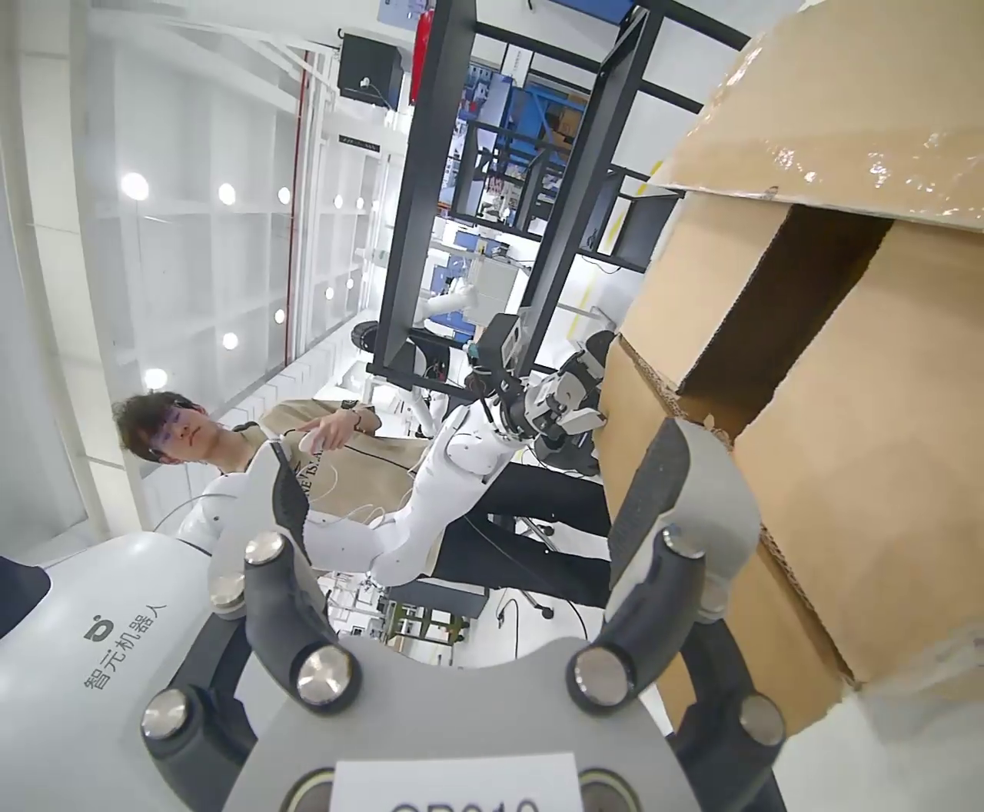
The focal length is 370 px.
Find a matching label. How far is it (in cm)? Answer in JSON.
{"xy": [457, 785], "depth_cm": 4.6}
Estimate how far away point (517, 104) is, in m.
2.546
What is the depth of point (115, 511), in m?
3.456
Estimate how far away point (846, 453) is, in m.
0.127
